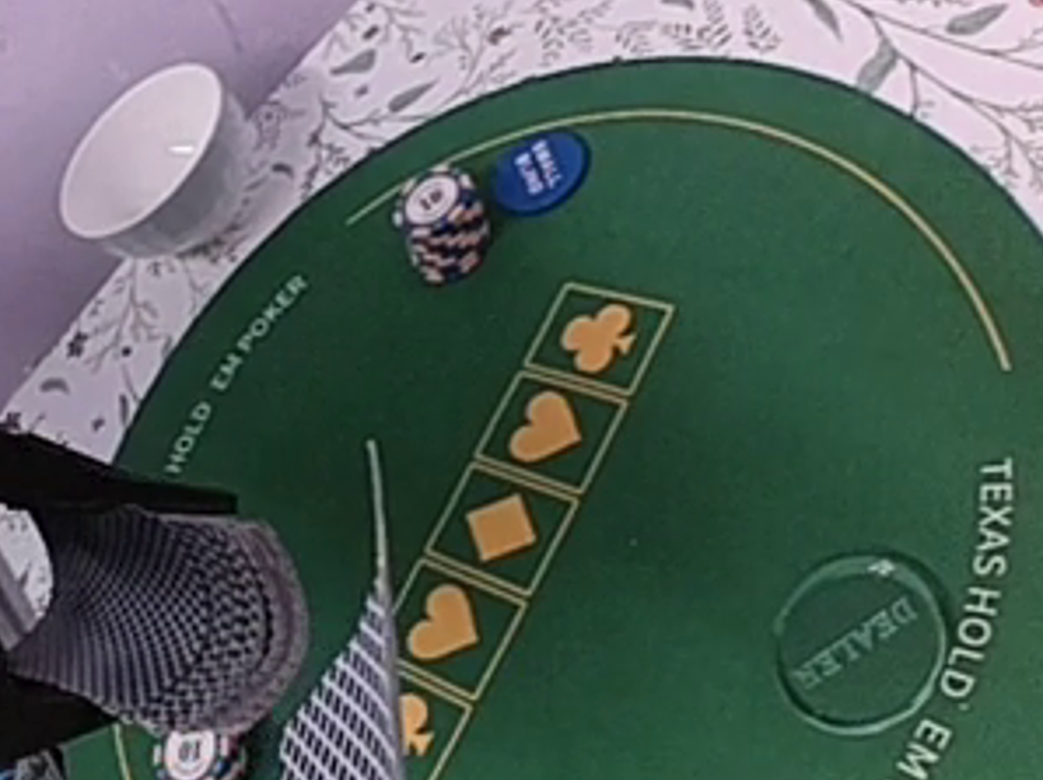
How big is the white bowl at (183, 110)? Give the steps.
Physical size ~ 11.5 cm
Edges: (70, 230), (242, 116)
Size in pixels = sqrt((242 - 70)**2 + (230 - 116)**2) = 206 px
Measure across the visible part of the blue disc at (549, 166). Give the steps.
Physical size ~ 4.8 cm
Edges: (500, 204), (581, 143)
Size in pixels = sqrt((581 - 500)**2 + (204 - 143)**2) = 101 px
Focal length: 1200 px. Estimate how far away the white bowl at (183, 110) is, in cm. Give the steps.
Distance = focal length * physical size / size in pixels = 1200 * 11.5 / 206 = 67.0 cm
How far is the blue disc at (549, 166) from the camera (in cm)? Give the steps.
Distance = focal length * physical size / size in pixels = 1200 * 4.8 / 101 = 57.0 cm
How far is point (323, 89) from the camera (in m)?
0.687
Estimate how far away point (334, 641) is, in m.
0.493
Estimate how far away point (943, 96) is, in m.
0.463
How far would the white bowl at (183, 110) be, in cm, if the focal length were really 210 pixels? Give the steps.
Distance = focal length * physical size / size in pixels = 210 * 11.5 / 206 = 11.7 cm
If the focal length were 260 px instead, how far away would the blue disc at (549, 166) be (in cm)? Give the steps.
Distance = focal length * physical size / size in pixels = 260 * 4.8 / 101 = 12.4 cm
